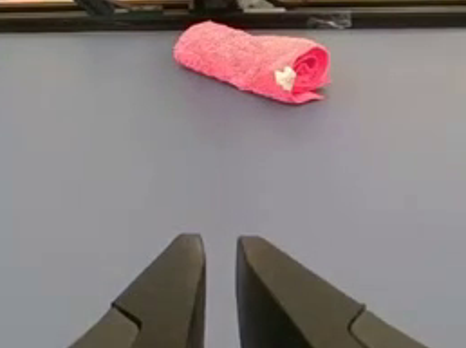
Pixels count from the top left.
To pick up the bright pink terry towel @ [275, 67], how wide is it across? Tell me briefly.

It measures about 5.4 cm.

